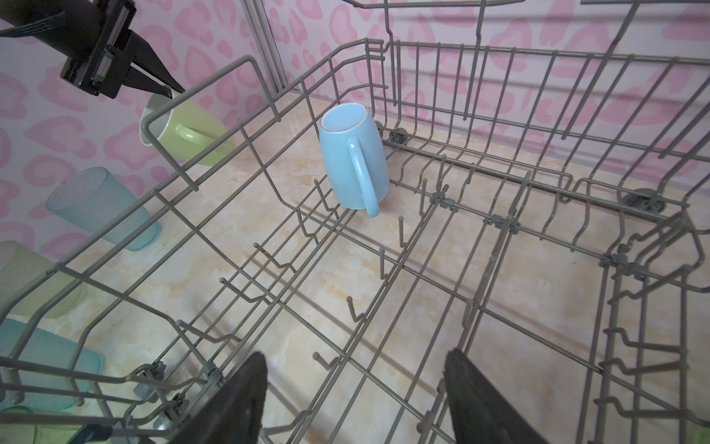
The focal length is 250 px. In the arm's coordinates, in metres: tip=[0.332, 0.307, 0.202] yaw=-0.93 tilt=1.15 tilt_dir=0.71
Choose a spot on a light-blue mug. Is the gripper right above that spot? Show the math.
Light-blue mug: at (351, 142)
Where the gripper would land: (384, 408)
Gap right in the picture ≈ -0.006 m
Gap up in the picture ≈ 0.211 m
Picture right, in the arm's axes = (cos(yaw), sin(yaw)) = (cos(-0.93), sin(-0.93)) = (0.598, -0.802)
Picture up, in the arm's axes = (-sin(yaw), cos(yaw)) = (0.802, 0.598)
Move = gap right * picture right + gap up * picture up = -0.006 * (0.598, -0.802) + 0.211 * (0.802, 0.598) = (0.166, 0.131) m
New position = tip + move = (0.332, 0.307) + (0.166, 0.131) = (0.498, 0.438) m
Length of the move = sqrt(0.166^2 + 0.131^2) = 0.211 m
Lined up (within 0.02 m)? 0.211 >= 0.02, so no
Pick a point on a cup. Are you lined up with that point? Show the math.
Cup: at (90, 199)
Where the gripper would land: (384, 408)
Gap right in the picture ≈ -0.365 m
Gap up in the picture ≈ 0.216 m
Picture right, in the arm's axes = (cos(yaw), sin(yaw)) = (cos(-0.93), sin(-0.93)) = (0.598, -0.802)
Picture up, in the arm's axes = (-sin(yaw), cos(yaw)) = (0.802, 0.598)
Move = gap right * picture right + gap up * picture up = -0.365 * (0.598, -0.802) + 0.216 * (0.802, 0.598) = (-0.045, 0.422) m
New position = tip + move = (0.332, 0.307) + (-0.045, 0.422) = (0.287, 0.729) m
Length of the move = sqrt((-0.045)^2 + 0.422^2) = 0.424 m
Lined up (within 0.02 m)? 0.424 >= 0.02, so no
